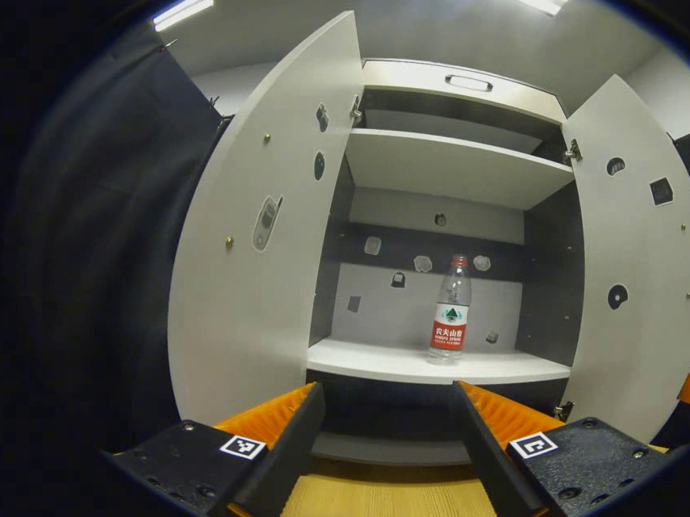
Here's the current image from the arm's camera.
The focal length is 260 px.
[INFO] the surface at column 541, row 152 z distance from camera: 468 millimeters.
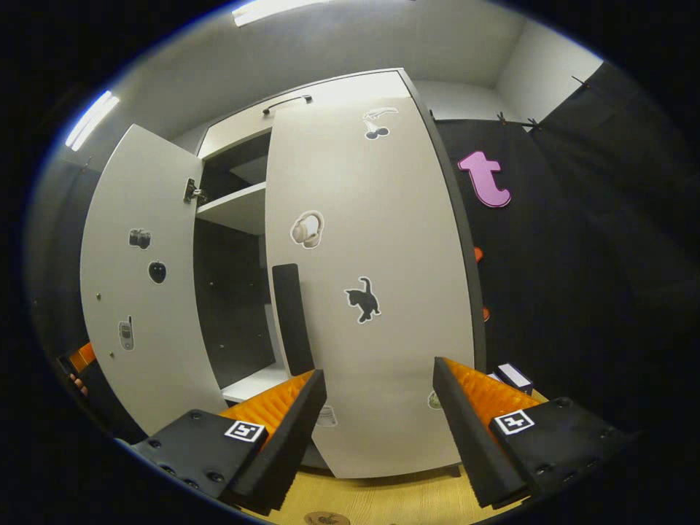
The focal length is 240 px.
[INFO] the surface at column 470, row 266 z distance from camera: 272 millimeters.
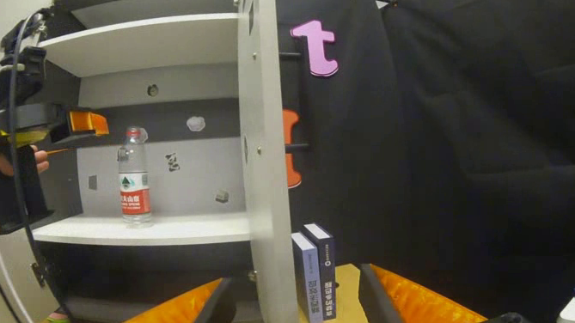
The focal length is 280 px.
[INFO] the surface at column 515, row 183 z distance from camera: 720 millimeters.
